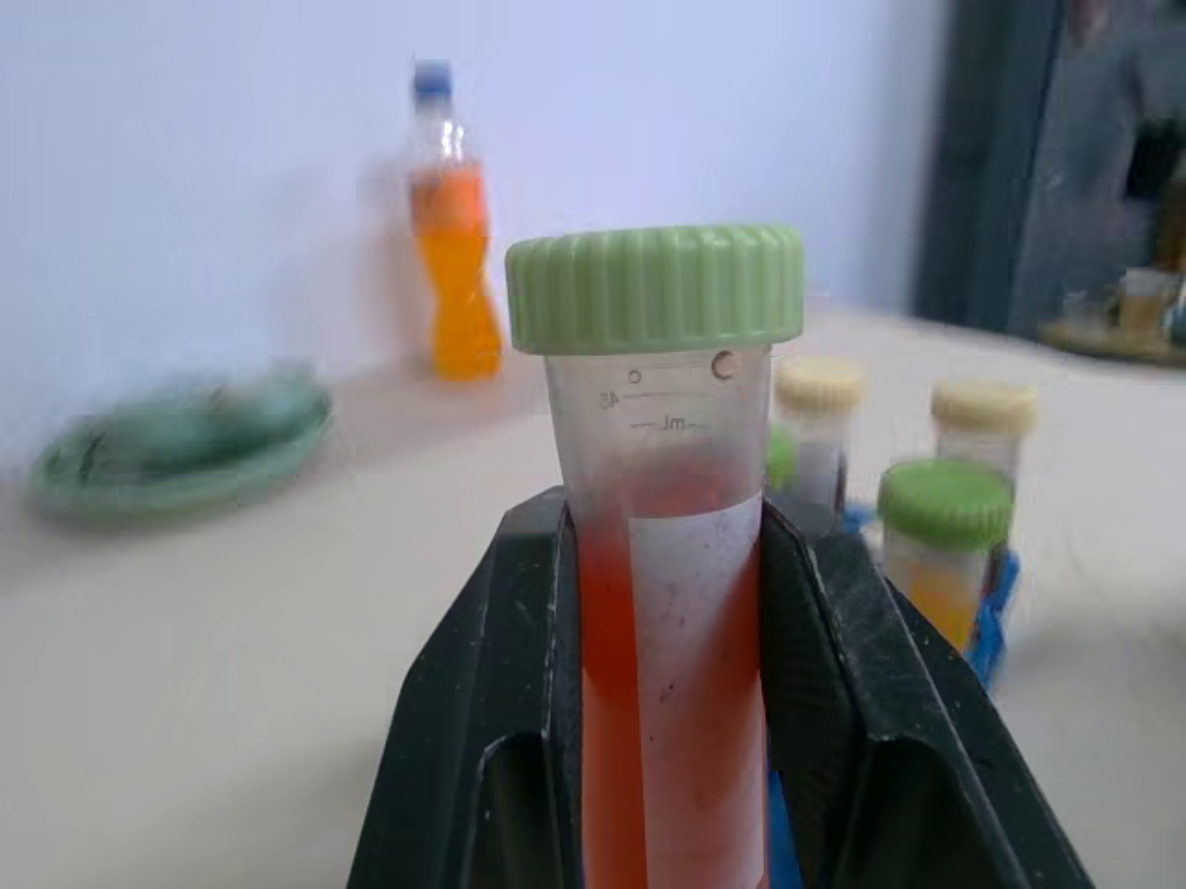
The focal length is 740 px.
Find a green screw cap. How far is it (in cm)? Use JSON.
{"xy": [636, 291], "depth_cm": 7.3}
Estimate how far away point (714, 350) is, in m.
0.077
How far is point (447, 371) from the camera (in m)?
0.660
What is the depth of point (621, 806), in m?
0.092
